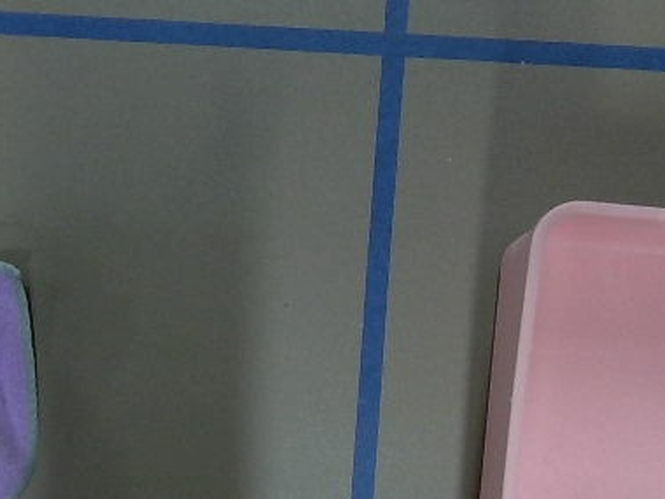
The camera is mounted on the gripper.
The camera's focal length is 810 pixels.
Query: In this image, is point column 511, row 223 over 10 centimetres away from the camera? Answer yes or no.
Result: yes
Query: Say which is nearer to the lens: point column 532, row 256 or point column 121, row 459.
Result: point column 532, row 256
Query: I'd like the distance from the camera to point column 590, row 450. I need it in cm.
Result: 35.2
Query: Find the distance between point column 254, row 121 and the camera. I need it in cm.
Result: 35.9
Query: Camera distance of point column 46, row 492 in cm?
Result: 36.3
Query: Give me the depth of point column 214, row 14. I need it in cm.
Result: 36.0
